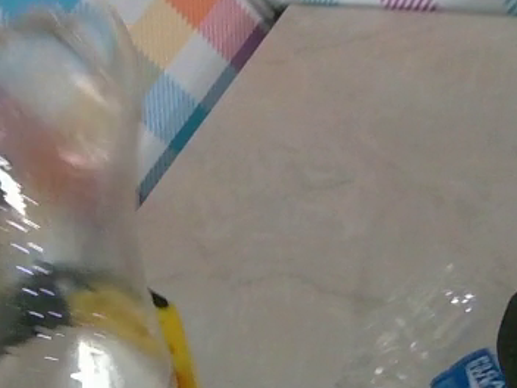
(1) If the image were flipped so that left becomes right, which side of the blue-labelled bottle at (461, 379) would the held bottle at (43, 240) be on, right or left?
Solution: right
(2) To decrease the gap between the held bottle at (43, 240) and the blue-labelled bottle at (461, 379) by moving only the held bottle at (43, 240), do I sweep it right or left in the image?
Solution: right
